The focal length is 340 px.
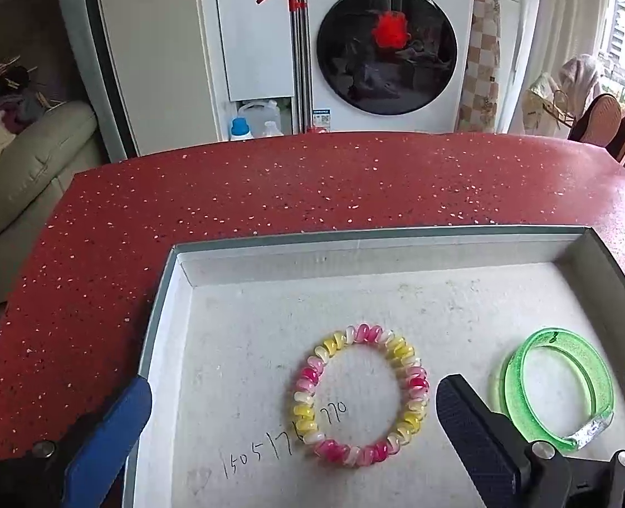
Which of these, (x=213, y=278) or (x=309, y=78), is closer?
(x=213, y=278)

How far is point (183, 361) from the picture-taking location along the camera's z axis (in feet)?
0.547

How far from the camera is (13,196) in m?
0.538

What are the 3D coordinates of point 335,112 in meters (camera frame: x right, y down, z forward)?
(0.085, -0.512, 1.167)

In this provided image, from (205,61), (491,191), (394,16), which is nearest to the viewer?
(491,191)

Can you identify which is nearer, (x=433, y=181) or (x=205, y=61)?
(x=433, y=181)

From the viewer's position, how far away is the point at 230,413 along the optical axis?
0.148m

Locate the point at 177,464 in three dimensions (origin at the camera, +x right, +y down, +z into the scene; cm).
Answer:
(-6.2, 9.7, 12.8)

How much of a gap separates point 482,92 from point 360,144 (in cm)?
118.5

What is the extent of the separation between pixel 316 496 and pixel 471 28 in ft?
4.654

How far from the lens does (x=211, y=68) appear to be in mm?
799

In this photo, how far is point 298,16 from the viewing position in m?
0.770

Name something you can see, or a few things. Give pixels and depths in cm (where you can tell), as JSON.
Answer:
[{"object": "washing machine", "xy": [386, 36], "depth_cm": 96.5}, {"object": "shallow grey tray", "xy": [378, 237], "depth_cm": 19.2}, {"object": "cream sofa", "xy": [28, 175], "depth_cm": 53.7}, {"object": "clear green bangle", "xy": [556, 390]}]

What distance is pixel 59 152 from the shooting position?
0.610m

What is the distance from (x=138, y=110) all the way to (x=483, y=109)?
127.0 cm

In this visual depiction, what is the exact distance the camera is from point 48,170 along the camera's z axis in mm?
573

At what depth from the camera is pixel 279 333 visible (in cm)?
18.0

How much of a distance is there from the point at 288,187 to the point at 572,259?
242 mm
